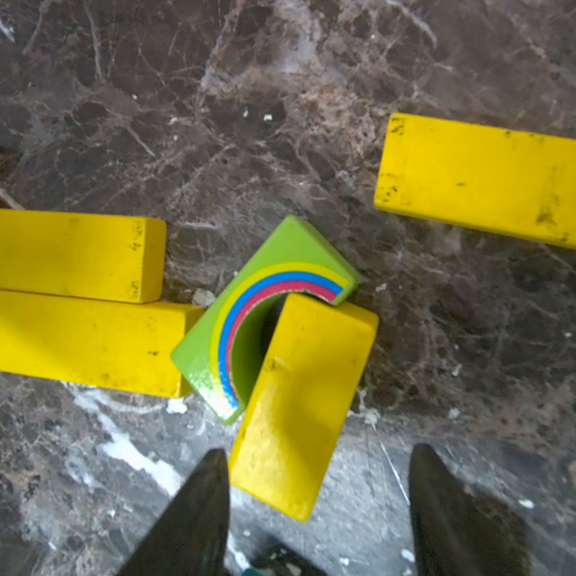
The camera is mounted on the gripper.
- estimated width of the short yellow block (millimeters): 29
- the short yellow block size along longest axis (millimeters): 60
- the green rainbow arch at (263, 272) → the short yellow block at (304, 399) length (millimeters): 38
